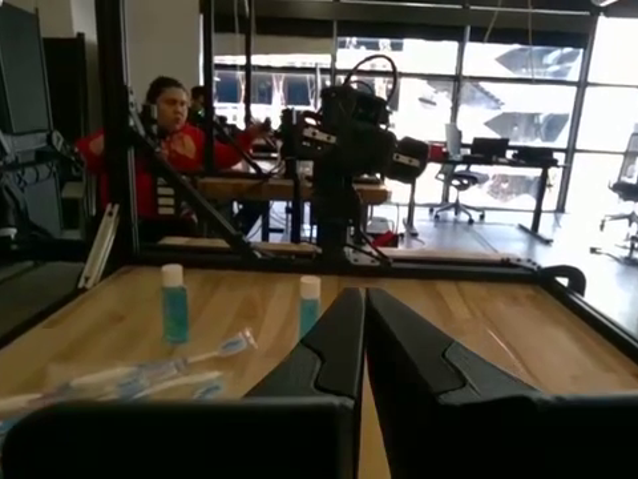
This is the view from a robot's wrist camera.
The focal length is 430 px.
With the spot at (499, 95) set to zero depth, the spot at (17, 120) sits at -1.35 metres.
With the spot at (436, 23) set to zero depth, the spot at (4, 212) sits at -3.33 metres.
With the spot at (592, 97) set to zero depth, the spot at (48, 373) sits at -3.52 metres.
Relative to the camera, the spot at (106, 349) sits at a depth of 0.49 metres.
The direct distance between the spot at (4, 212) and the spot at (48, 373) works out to 0.46 metres.
